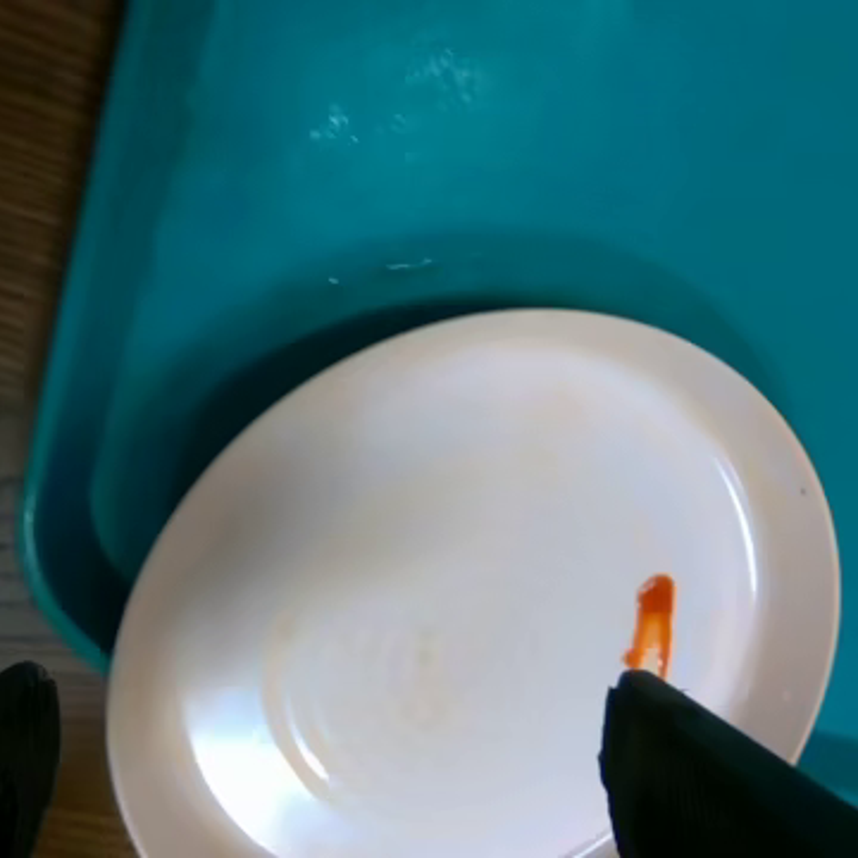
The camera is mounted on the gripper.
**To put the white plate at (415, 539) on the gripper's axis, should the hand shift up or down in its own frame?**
Go down.

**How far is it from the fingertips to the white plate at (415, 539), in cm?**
Around 9.7cm, I'd say.

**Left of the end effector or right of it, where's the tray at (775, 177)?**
Confirmed: right.

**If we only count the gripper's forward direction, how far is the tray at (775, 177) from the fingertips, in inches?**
Still 4.6in.

